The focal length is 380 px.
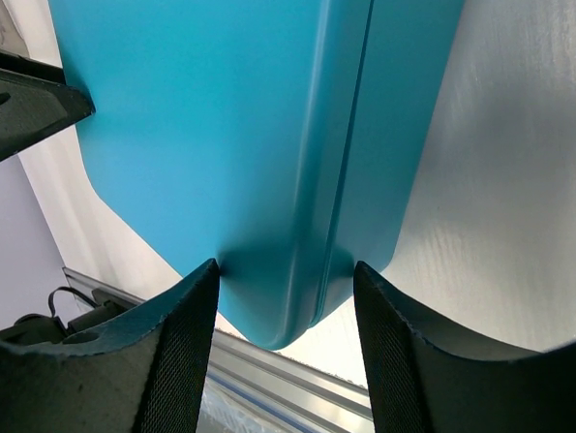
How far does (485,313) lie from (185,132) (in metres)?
0.133

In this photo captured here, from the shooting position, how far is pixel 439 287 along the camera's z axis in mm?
158

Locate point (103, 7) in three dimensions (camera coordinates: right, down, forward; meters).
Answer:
(-0.070, -0.080, 0.145)

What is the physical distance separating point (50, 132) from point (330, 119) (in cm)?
16.1

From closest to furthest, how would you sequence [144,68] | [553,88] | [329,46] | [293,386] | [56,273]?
[329,46] → [553,88] → [144,68] → [293,386] → [56,273]

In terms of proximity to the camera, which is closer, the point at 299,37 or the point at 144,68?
the point at 299,37

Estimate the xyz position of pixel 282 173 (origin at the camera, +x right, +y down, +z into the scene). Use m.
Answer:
(-0.002, -0.012, 0.105)

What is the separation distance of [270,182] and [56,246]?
2.669ft

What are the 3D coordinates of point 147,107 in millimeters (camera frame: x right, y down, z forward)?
(-53, -42, 145)

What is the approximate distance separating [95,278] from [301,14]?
0.624 meters

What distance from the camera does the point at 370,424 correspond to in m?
0.227

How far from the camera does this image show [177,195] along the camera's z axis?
0.150 m

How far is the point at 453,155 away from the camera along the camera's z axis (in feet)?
0.444

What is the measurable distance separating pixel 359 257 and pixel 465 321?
58 mm

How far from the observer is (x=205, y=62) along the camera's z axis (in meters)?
0.114

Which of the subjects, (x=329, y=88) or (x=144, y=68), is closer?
(x=329, y=88)

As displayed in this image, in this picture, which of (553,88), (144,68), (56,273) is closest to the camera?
(553,88)

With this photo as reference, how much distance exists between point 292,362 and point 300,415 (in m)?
0.051

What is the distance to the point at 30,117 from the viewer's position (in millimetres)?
184

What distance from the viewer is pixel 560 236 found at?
0.392 feet

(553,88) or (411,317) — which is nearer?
(411,317)

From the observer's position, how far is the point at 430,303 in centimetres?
16.5

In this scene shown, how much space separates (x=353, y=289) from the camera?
14.5 centimetres
